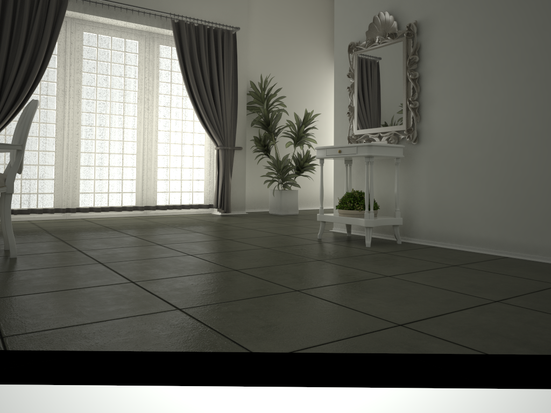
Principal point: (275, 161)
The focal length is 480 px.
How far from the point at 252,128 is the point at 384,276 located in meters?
5.09

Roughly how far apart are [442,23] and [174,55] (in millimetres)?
3746

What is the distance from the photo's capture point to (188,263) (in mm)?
2908

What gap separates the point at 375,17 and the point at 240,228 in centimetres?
244

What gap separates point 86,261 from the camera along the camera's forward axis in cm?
294

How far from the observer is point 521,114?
3.22 metres

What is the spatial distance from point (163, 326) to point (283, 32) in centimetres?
672

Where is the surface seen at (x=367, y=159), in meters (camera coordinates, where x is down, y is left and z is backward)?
(-0.02, -0.72, -3.70)

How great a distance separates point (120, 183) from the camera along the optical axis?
230 inches

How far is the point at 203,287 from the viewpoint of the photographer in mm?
2272

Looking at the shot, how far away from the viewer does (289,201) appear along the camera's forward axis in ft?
22.4

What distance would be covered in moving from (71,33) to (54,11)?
0.32 meters

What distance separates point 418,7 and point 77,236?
11.6ft

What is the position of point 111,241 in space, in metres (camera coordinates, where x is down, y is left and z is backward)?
(0.65, 1.34, -3.88)

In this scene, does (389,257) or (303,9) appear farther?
(303,9)

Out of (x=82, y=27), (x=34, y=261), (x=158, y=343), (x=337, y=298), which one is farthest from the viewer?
(x=82, y=27)

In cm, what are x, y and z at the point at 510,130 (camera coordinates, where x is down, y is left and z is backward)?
(-21, -162, -328)

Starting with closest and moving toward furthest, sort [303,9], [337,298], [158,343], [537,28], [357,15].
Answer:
[158,343] → [337,298] → [537,28] → [357,15] → [303,9]

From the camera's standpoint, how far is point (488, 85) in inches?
135

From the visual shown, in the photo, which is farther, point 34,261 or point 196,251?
point 196,251

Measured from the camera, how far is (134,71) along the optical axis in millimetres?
5998

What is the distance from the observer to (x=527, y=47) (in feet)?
10.5
